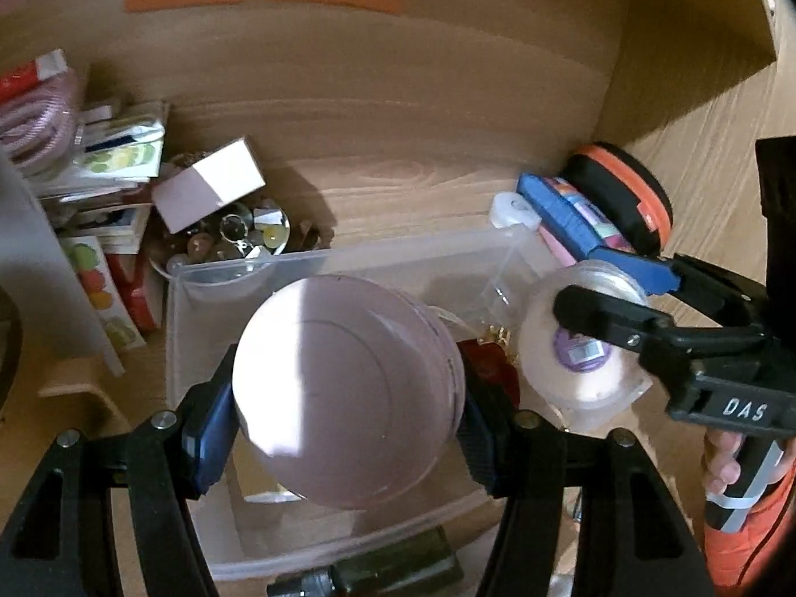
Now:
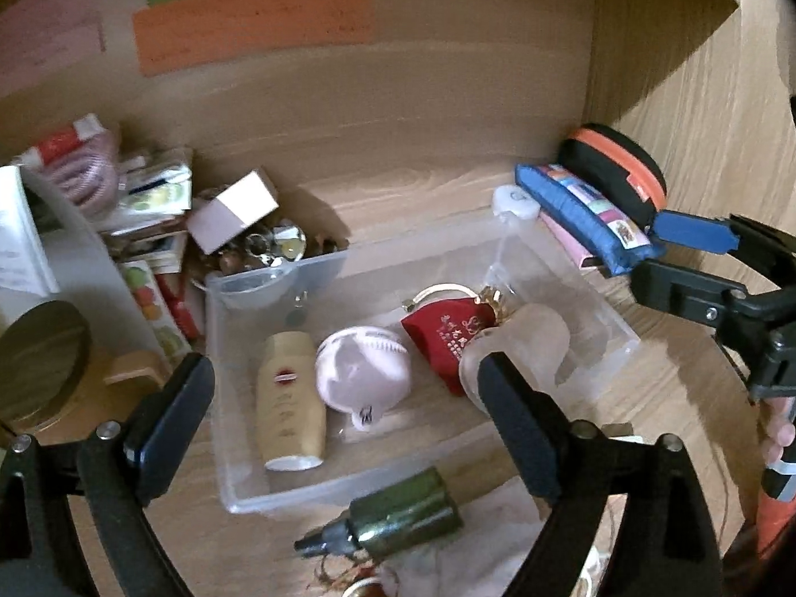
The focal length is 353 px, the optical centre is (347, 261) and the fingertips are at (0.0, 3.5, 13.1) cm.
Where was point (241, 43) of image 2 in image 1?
out of view
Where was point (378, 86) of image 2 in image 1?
[395, 64]
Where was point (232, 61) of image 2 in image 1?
[235, 8]
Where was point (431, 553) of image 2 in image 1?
out of view
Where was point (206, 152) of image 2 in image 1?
[186, 110]
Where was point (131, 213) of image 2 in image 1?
[86, 175]
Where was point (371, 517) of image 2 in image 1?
[358, 567]
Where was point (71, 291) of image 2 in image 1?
[2, 271]
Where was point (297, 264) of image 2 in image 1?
[278, 257]
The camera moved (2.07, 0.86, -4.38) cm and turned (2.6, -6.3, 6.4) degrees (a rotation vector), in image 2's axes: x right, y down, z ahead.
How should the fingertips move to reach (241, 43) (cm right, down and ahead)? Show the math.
Same point in image 1: out of view, so can't triangulate
Estimated depth ≈ 24.3 cm
Right of the camera ≈ -8.8 cm
Down from the camera ≈ -18.0 cm
From the fingertips = (right, down, depth) − fingertips = (-8.8, -18.0, 24.3) − (0.0, 3.5, 13.1) = (-8.8, -21.5, 11.2) cm
Between the fingers? no
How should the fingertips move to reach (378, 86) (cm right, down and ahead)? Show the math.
Same point in image 1: (395, 64)
Lens distortion: large, but it mostly cancels out here
With the camera's turn undone = (395, 64) rotated by (-2.6, 6.3, -6.4) degrees = (412, 75)
Disparity in x = 412 − 378 = 34 px
Pixels from centre = 412 − 347 = 65 px
Depth = (focal length × move right − pixels from centre × move ahead) / disparity = (353 × 2.07 − 65 × (-4.38)) / 34 = (730.71 − (-284.7)) / 34 = 1015.41 / 34 = 29.9 cm
Right of the camera ≈ 3.0 cm
Down from the camera ≈ -16.2 cm
From the fingertips = (right, down, depth) − fingertips = (3.0, -16.2, 29.9) − (0.0, 3.5, 13.1) = (3.0, -19.7, 16.8) cm
Between the fingers? no
